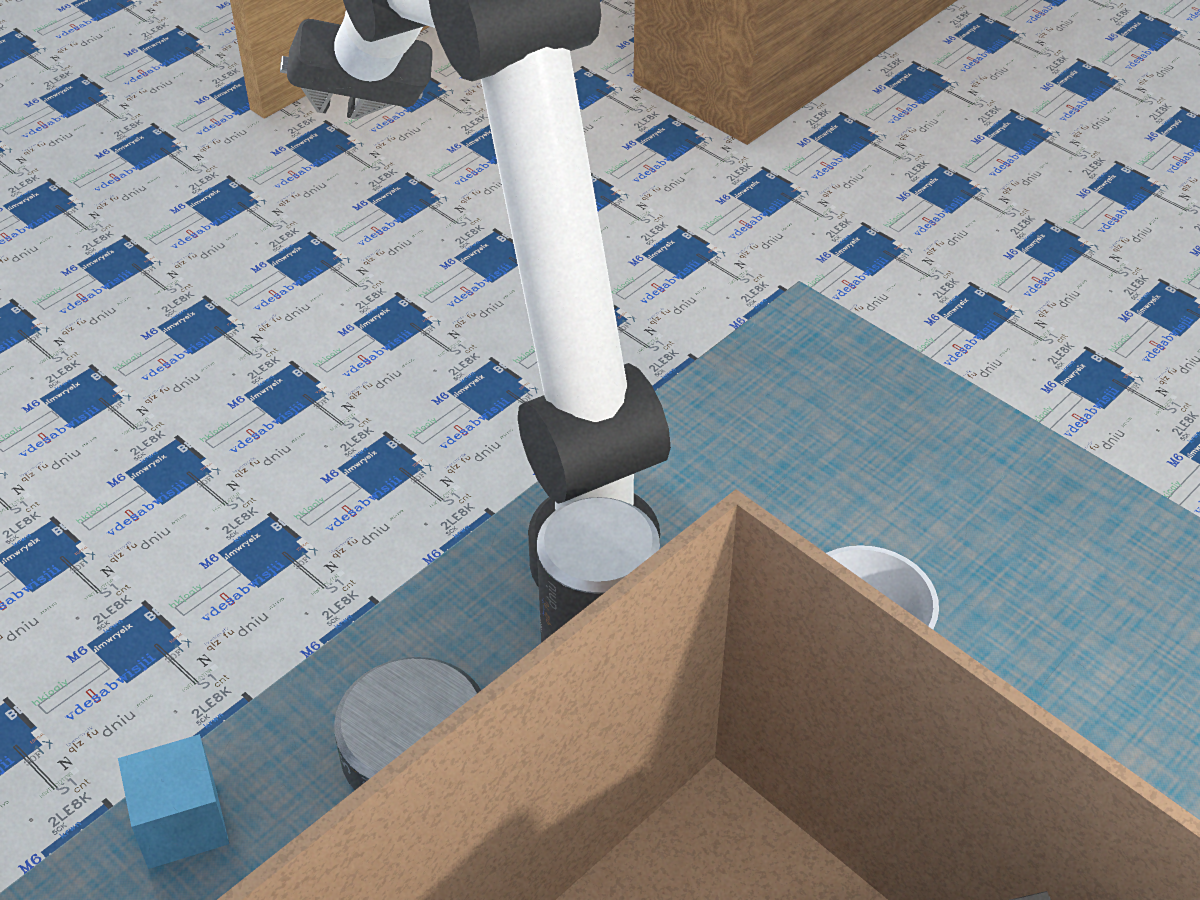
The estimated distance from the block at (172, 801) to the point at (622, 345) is 50 inches.
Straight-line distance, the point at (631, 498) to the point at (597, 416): 3 inches.
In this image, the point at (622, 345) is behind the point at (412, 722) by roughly 45 inches.
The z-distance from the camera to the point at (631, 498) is 39 inches.
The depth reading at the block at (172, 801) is 35 inches.
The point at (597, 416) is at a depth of 37 inches.
